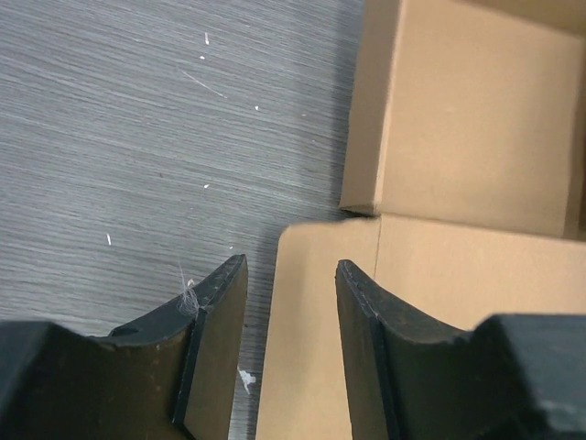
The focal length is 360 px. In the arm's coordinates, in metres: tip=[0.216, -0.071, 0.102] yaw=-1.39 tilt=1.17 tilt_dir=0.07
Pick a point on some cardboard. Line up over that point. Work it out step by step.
Cardboard: pixel (464, 274)
Spot straight below the gripper: (252, 284)
Gap right in the picture ≈ 0.120 m
Gap up in the picture ≈ 0.004 m
Picture right, in the arm's axes = (cos(yaw), sin(yaw)) = (cos(-1.39), sin(-1.39)) = (0.180, -0.984)
Picture up, in the arm's axes = (-sin(yaw), cos(yaw)) = (0.984, 0.180)
Move = gap right · picture right + gap up · picture up = 0.120 · (0.180, -0.984) + 0.004 · (0.984, 0.180) = (0.026, -0.117) m
Target = tip + move = (0.216, -0.071) + (0.026, -0.117) = (0.242, -0.188) m
Length of the move = √(0.026² + (-0.117)²) = 0.120 m
Lined up to begin with (within 0.02 m)? 0.120 ≥ 0.02, so no
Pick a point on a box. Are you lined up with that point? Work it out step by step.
Box: pixel (467, 135)
Spot straight below the gripper: (252, 284)
Gap right in the picture ≈ 0.172 m
Gap up in the picture ≈ 0.126 m
Picture right, in the arm's axes = (cos(yaw), sin(yaw)) = (cos(-1.39), sin(-1.39)) = (0.180, -0.984)
Picture up, in the arm's axes = (-sin(yaw), cos(yaw)) = (0.984, 0.180)
Move = gap right · picture right + gap up · picture up = 0.172 · (0.180, -0.984) + 0.126 · (0.984, 0.180) = (0.155, -0.147) m
Target = tip + move = (0.216, -0.071) + (0.155, -0.147) = (0.371, -0.218) m
Length of the move = √(0.155² + (-0.147)²) = 0.214 m
Lined up (within 0.02 m)? 0.214 ≥ 0.02, so no
